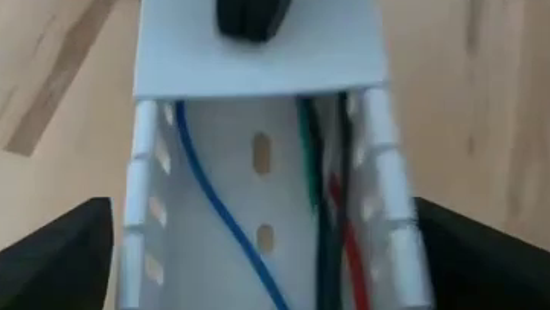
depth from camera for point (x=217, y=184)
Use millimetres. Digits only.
134
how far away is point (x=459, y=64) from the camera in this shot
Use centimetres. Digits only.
15.8
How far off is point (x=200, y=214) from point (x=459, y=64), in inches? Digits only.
3.6
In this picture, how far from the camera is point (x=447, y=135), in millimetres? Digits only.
145
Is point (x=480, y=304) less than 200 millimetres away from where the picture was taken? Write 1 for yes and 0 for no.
1
